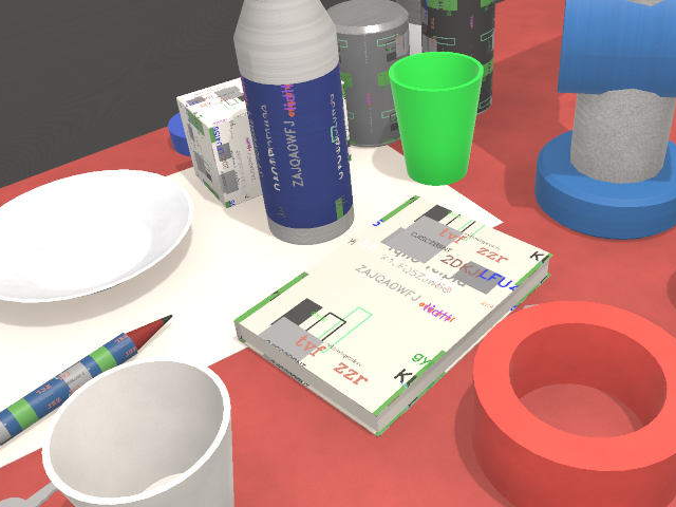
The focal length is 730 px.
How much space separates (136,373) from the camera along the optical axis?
35.5 centimetres

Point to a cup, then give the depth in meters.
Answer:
[144,438], 0.372 meters

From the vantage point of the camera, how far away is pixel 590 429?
1.266 ft

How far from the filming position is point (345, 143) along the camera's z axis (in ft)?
1.704

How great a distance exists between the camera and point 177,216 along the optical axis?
0.556 metres

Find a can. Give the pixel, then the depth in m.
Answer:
[368, 66], 0.597 m

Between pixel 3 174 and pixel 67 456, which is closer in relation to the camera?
pixel 67 456

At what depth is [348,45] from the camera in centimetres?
59.0

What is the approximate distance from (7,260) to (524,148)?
0.421 metres

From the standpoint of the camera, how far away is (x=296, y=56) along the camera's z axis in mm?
454

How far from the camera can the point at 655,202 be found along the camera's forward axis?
490mm

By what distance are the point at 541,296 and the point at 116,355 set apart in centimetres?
27.1

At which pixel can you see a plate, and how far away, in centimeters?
[76, 236], 57.2 centimeters

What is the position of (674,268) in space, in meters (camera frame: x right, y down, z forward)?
(0.229, 0.010, 0.482)

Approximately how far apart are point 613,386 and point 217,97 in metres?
0.368

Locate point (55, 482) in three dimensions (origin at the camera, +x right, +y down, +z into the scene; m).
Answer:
(-0.115, 0.093, 0.304)

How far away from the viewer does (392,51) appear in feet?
1.955

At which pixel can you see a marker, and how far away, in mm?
(56, 391), 430 mm

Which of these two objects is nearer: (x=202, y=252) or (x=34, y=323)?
(x=34, y=323)

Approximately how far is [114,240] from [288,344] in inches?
7.89

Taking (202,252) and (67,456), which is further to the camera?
(202,252)
